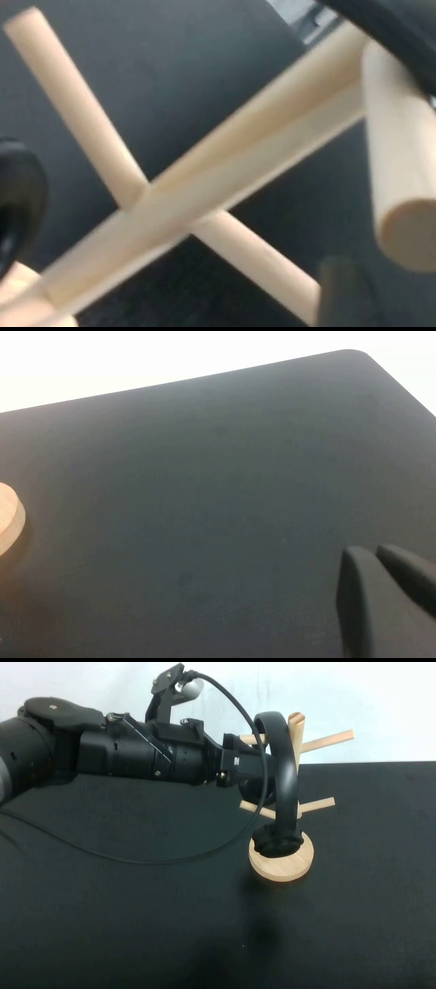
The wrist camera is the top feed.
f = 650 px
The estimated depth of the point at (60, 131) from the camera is 0.460 m.
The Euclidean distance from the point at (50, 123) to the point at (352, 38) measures 0.349 m.
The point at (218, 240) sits 0.200 m from the camera.
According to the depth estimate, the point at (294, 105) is 0.160 m from the camera.
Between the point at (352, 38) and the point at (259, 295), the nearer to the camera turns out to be the point at (352, 38).
